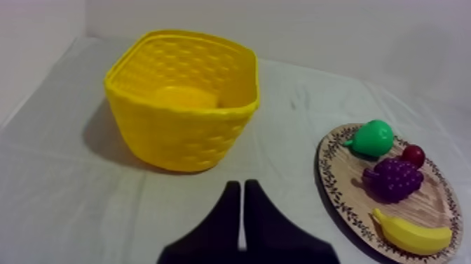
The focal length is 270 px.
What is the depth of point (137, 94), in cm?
41.4
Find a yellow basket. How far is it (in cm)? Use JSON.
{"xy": [176, 137], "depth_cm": 30.1}
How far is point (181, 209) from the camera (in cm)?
31.7
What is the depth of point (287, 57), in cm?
69.6
